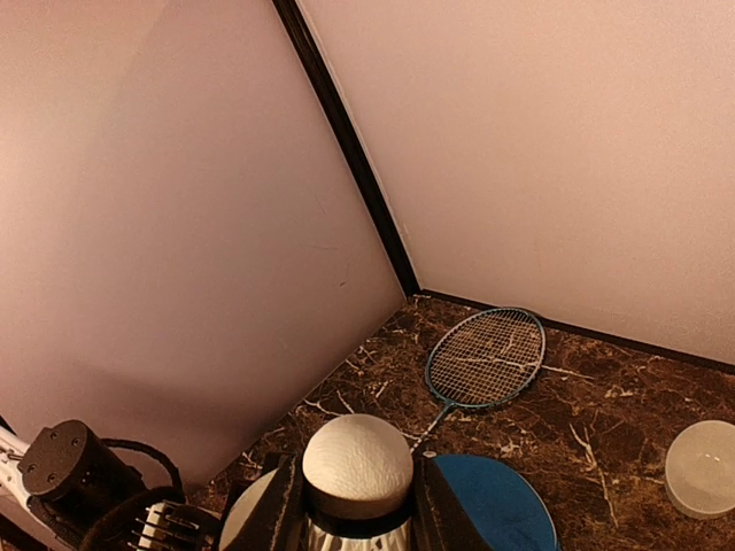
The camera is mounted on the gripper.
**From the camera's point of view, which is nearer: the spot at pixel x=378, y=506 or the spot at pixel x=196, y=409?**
The spot at pixel x=378, y=506

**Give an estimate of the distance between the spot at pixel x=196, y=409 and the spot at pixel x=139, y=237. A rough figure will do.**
33 centimetres

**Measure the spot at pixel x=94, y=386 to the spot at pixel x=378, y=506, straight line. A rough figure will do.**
65 centimetres

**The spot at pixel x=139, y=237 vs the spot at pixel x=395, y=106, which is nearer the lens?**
The spot at pixel x=139, y=237

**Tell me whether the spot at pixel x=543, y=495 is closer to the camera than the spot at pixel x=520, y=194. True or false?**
True

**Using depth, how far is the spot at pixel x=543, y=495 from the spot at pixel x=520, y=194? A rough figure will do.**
44 centimetres

